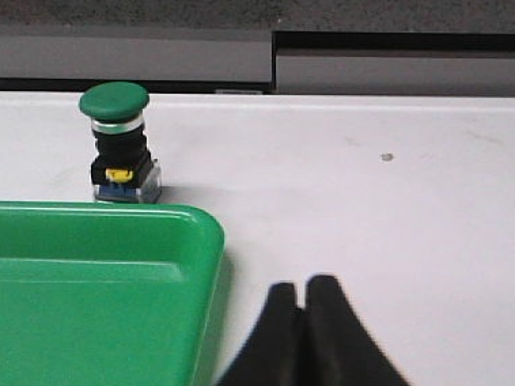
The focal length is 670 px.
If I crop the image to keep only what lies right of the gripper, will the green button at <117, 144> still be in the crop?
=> no
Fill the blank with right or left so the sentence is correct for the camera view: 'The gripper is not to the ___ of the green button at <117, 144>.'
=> left
